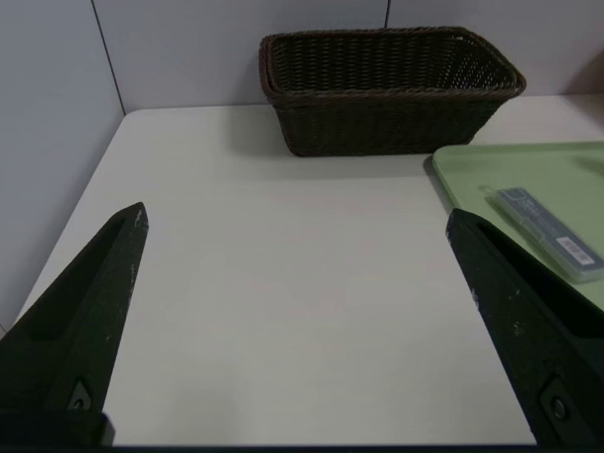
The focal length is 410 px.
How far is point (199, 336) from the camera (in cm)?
33.4
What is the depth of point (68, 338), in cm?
7.4
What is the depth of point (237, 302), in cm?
35.9
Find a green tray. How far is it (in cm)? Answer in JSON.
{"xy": [498, 167], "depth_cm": 48.9}
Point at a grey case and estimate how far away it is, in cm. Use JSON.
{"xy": [551, 233], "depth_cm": 38.2}
